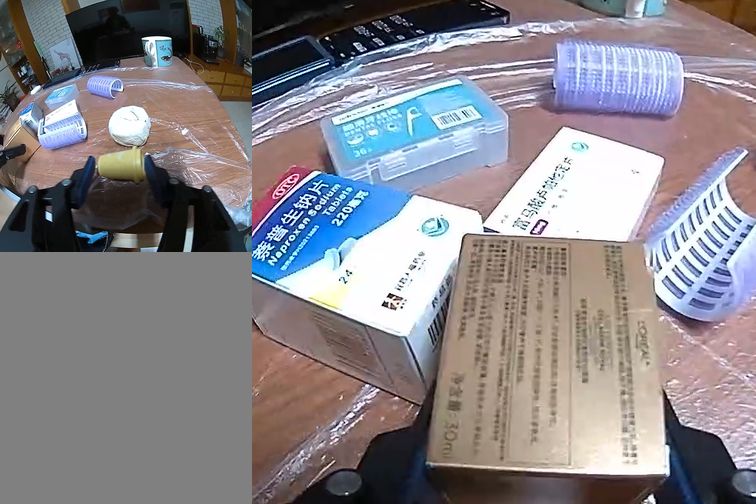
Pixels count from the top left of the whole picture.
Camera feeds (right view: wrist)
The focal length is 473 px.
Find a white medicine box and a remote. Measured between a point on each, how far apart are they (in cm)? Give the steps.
White medicine box: at (587, 187), depth: about 18.7 cm
Remote: at (409, 26), depth: about 31.7 cm
Gap across the image: about 20.0 cm
Depth gap = 31.7 - 18.7 = 13.0 cm
Total distance = sqrt(gap across the image^2 + depth gap^2) = sqrt(20.0^2 + 13.0^2) = 23.9 cm
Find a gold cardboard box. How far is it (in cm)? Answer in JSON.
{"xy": [549, 349], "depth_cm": 9.5}
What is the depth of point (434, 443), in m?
0.08
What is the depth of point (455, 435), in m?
0.08
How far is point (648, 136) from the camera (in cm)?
24.4
